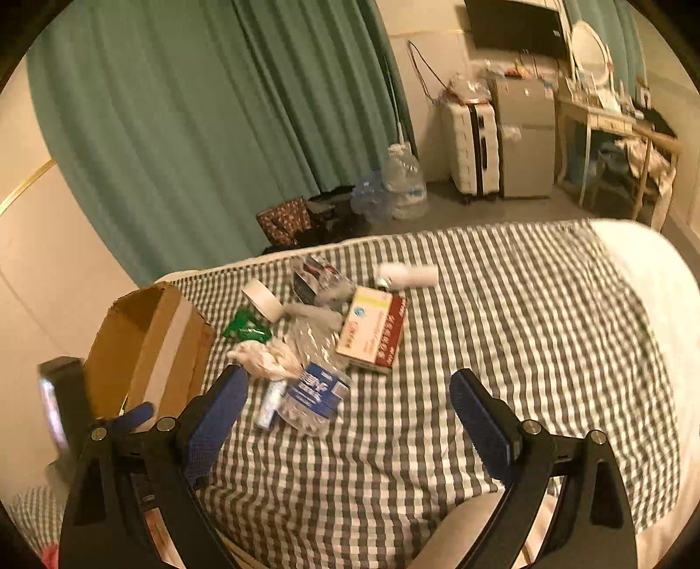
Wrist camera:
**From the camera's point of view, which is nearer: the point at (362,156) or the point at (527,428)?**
The point at (527,428).

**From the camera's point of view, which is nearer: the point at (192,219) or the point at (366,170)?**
The point at (192,219).

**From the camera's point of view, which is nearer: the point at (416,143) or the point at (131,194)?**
The point at (131,194).

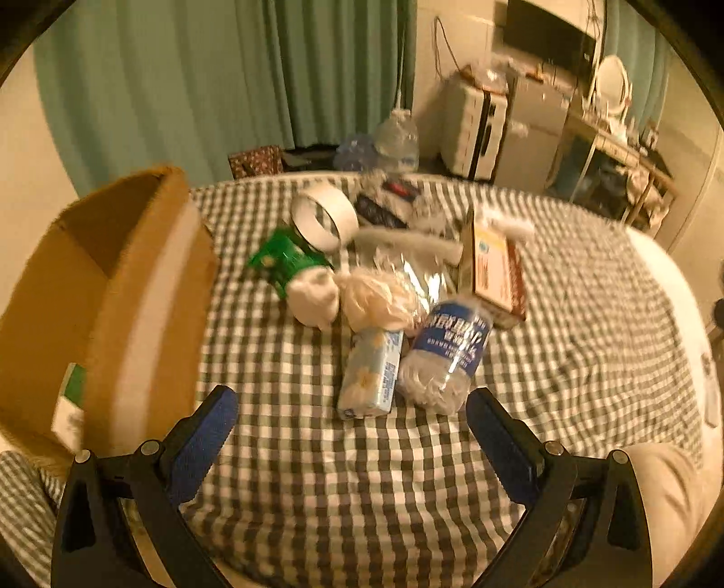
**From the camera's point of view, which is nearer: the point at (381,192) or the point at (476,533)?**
The point at (476,533).

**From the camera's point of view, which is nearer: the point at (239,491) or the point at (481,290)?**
The point at (239,491).

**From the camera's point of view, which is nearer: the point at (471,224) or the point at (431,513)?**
The point at (431,513).

